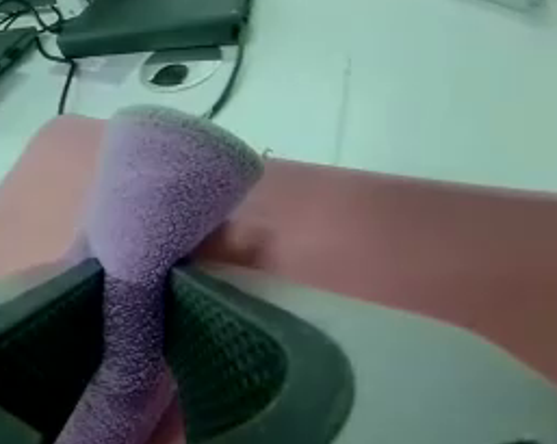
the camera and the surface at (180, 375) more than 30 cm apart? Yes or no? no
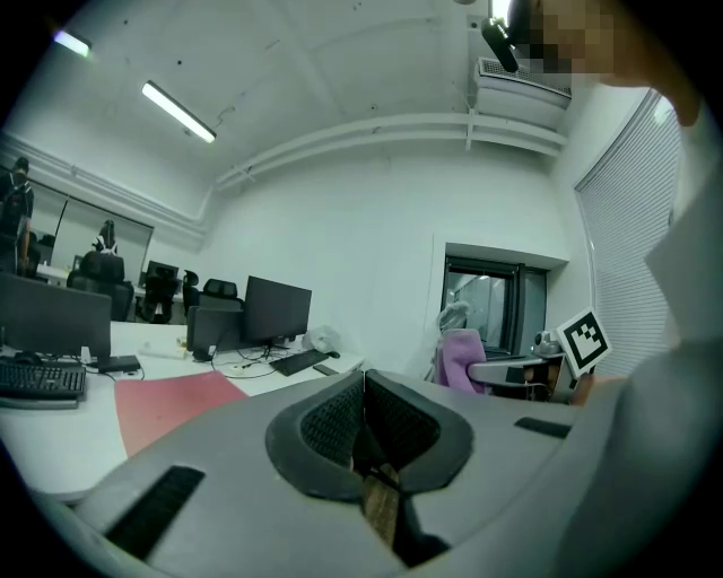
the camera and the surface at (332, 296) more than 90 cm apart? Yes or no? yes
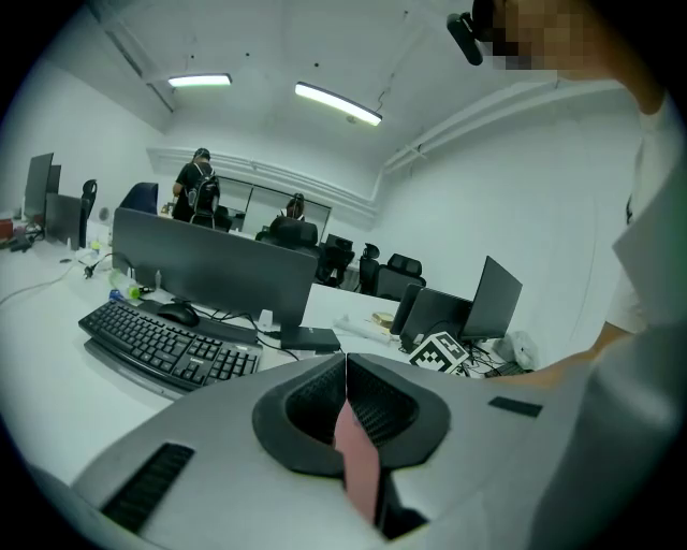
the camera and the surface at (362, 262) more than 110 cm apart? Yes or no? yes
